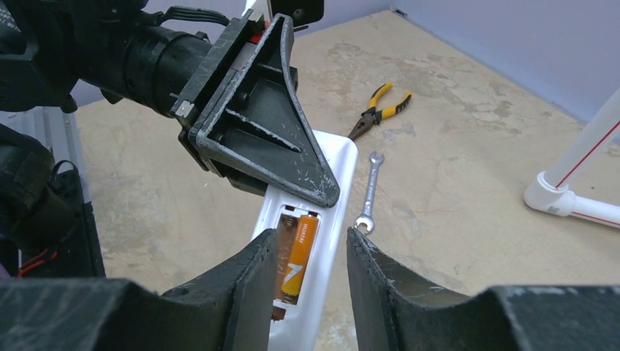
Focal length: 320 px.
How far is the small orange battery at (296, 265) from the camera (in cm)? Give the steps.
Real size: about 4.3 cm
Endpoints: (289, 295), (310, 216)
Apparent size = sqrt((310 - 289)^2 + (295 - 216)^2) = 82 px
Depth = focal length * real size / apparent size = 320 * 4.3 / 82 = 16.8 cm
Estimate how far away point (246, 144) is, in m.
0.182
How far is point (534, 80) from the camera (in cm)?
56.9
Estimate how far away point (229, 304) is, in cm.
6.4
